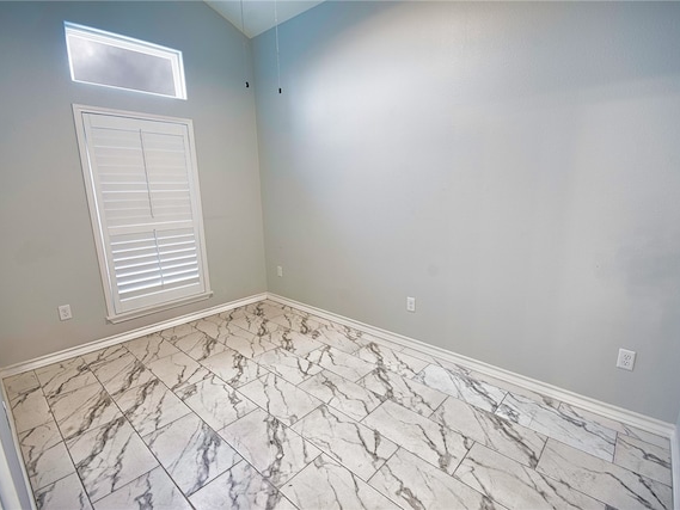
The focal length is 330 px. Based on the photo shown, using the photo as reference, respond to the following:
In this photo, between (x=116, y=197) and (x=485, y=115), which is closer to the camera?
(x=485, y=115)

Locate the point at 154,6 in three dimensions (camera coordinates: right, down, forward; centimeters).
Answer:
(-156, -210, 285)

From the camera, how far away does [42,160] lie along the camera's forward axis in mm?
2512

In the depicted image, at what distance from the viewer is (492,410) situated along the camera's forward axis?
1.96 meters

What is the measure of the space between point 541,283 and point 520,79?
1.27 metres

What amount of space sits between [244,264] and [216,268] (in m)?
0.33

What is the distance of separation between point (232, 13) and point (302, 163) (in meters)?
1.55

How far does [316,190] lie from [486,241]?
170 centimetres

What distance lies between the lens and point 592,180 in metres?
1.75

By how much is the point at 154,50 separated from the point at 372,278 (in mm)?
2783

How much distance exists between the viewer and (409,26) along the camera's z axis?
91.8 inches

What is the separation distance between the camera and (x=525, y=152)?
77.3 inches

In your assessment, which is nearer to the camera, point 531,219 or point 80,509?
point 80,509

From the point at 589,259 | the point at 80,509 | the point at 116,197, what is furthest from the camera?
the point at 116,197

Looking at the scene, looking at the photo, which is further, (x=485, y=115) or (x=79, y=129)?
(x=79, y=129)

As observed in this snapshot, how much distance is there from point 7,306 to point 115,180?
1170 mm

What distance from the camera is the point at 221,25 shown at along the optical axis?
3264 millimetres

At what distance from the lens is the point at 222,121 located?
3.41 meters

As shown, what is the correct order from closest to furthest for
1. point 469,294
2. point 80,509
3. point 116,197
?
point 80,509, point 469,294, point 116,197

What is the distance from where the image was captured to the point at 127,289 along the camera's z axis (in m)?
2.99

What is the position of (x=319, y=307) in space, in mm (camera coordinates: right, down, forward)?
(-203, 555, 3465)

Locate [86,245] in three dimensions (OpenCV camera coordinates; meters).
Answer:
(-2.04, -0.08, 2.76)

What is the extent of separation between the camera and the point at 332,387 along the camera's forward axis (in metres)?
2.24
